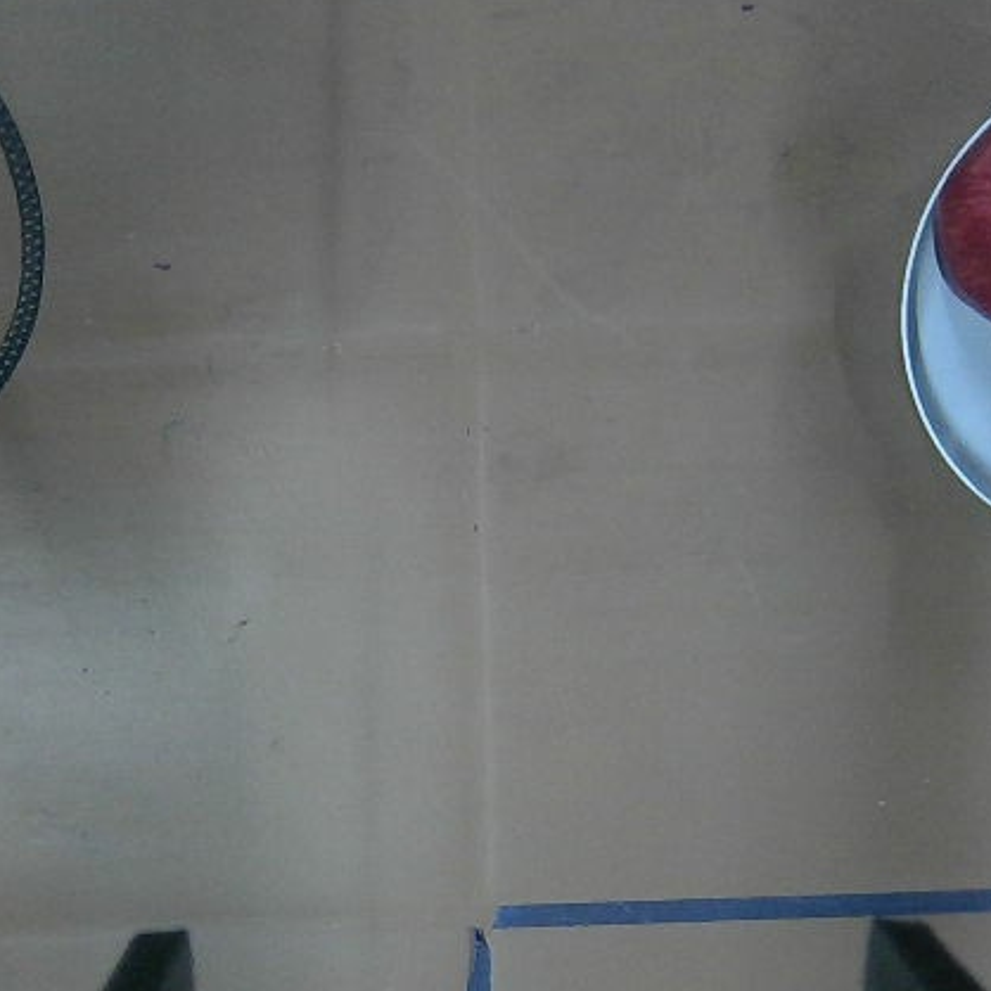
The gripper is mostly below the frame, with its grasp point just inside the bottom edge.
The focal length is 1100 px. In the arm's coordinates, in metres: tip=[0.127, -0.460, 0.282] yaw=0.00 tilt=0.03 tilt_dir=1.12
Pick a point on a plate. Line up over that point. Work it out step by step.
Plate: pixel (975, 375)
Where the gripper would land: (469, 646)
Gap right in the image ≈ 0.194 m
Gap up in the image ≈ 0.103 m
Image right, in the arm's axes = (cos(yaw), sin(yaw)) = (cos(0.00), sin(0.00)) = (1.000, 0.000)
Image up, in the arm's axes = (-sin(yaw), cos(yaw)) = (0.000, 1.000)
Move = gap right × image right + gap up × image up = 0.194 × (1.000, 0.000) + 0.103 × (0.000, 1.000) = (0.194, 0.103) m
New position = tip + move = (0.127, -0.460) + (0.194, 0.103) = (0.321, -0.357) m
Length of the move = √(0.194² + 0.103²) = 0.220 m
Lined up already (within 0.02 m)? 0.220 ≥ 0.02, so no
